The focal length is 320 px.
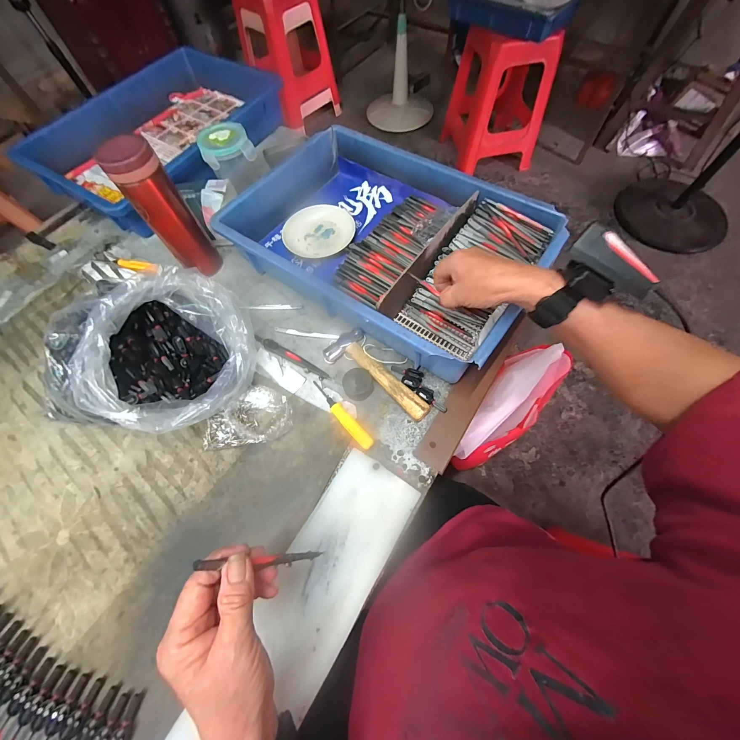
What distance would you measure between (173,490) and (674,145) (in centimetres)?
251.3

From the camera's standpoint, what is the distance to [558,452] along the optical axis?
39.84 inches

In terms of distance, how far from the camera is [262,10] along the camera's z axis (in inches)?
52.62

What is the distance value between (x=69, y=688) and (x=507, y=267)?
1.901 feet

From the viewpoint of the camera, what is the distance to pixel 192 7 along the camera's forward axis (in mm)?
1807

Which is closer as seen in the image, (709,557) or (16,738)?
(709,557)

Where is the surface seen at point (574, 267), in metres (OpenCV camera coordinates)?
(0.173, -0.087, 0.268)

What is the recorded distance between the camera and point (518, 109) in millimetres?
1536

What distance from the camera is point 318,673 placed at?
287 mm

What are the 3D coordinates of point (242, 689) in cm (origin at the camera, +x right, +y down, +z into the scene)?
(-7.8, 19.4, 19.2)

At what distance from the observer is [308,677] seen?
0.286m

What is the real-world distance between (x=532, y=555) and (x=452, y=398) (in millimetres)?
183

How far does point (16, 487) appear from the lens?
0.382m

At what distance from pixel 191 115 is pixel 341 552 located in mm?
915

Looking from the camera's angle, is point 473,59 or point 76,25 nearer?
point 473,59

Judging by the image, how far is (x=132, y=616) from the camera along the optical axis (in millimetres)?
321

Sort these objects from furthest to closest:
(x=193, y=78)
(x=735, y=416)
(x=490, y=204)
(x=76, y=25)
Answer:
(x=76, y=25) → (x=193, y=78) → (x=490, y=204) → (x=735, y=416)

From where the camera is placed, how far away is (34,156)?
537 mm

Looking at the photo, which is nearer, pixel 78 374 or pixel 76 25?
pixel 78 374

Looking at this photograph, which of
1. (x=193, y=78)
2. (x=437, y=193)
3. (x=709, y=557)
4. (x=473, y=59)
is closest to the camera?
(x=709, y=557)

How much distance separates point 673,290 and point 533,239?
1.469m

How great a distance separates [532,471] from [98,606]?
1008 mm

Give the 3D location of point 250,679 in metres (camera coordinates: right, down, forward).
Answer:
(-0.074, 0.192, 0.196)
